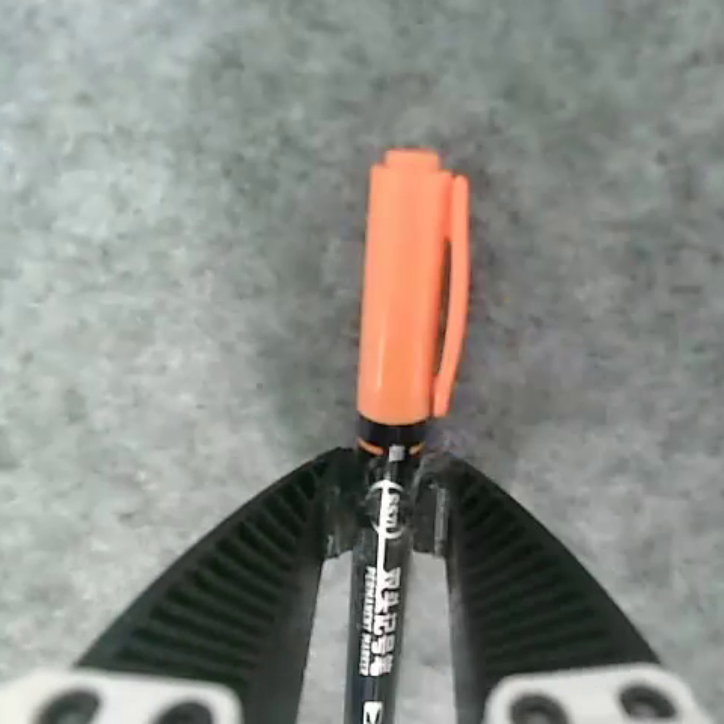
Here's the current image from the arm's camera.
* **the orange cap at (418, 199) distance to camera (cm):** 9.6
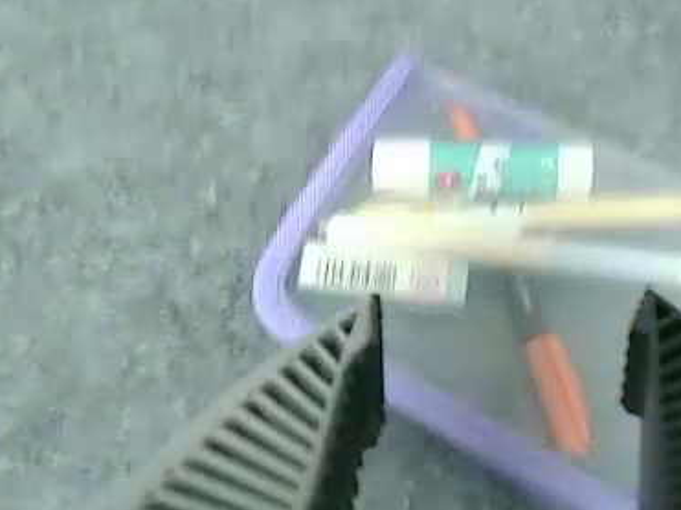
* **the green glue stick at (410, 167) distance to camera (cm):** 30.8
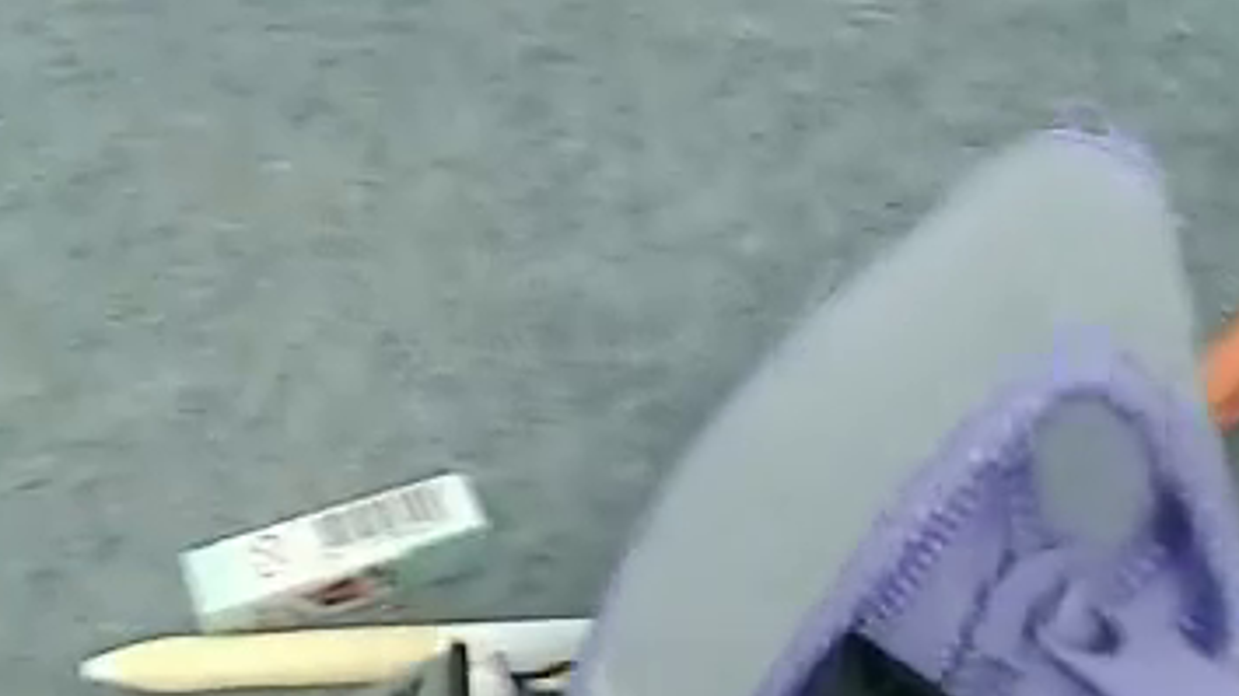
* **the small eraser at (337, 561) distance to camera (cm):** 31.5
